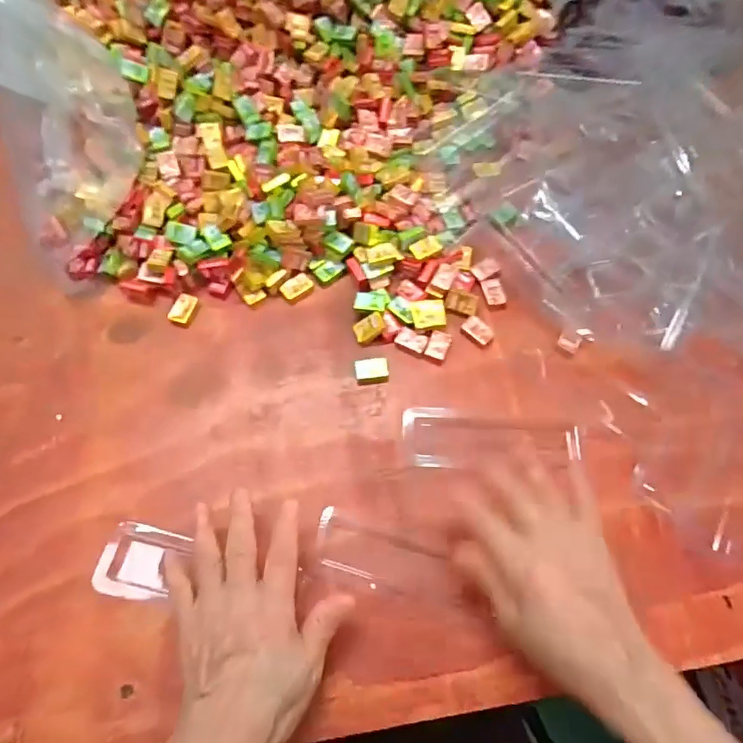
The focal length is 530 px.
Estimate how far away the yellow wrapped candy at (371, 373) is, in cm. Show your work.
Endpoints: (354, 371), (389, 371)
Actual span ≈ 2.8 cm
Apparent span = 389 - 354 = 35 px
Distance from the camera = focal length * actual span / apparent span = 530 * 2.8 / 35 = 42.4 cm
